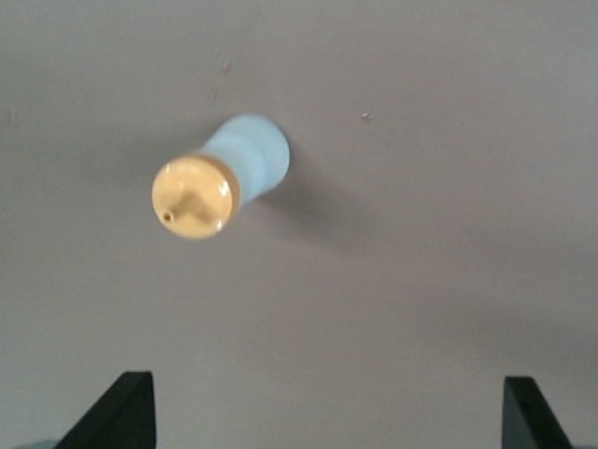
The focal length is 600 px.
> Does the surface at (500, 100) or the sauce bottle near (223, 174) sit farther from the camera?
surface at (500, 100)
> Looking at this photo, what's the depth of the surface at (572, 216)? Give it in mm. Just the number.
508
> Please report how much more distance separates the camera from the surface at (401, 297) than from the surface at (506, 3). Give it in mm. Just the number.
93
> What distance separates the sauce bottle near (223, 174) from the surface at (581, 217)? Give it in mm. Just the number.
323
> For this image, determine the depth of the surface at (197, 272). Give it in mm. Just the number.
588
